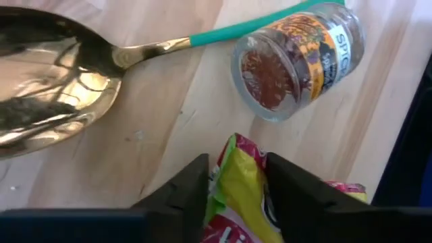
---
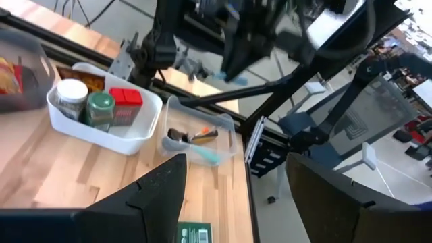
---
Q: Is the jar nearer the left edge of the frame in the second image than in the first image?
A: Yes.
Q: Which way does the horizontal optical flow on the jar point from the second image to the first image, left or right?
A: Right.
